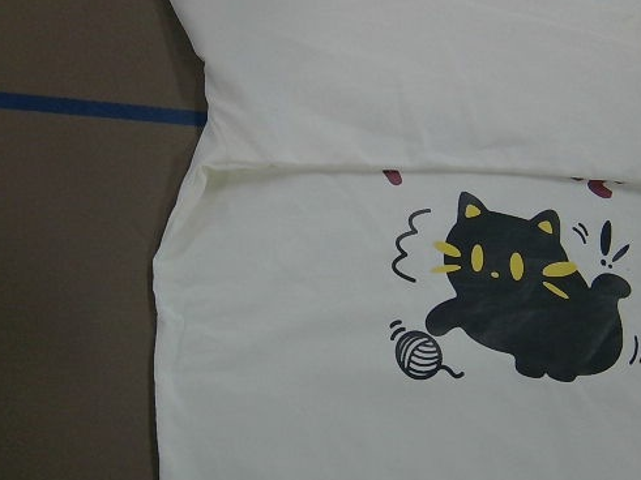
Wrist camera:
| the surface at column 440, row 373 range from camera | 376 mm |
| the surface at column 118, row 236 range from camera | 344 mm |
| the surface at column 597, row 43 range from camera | 498 mm |
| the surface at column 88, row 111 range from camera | 359 mm |
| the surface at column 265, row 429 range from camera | 336 mm |
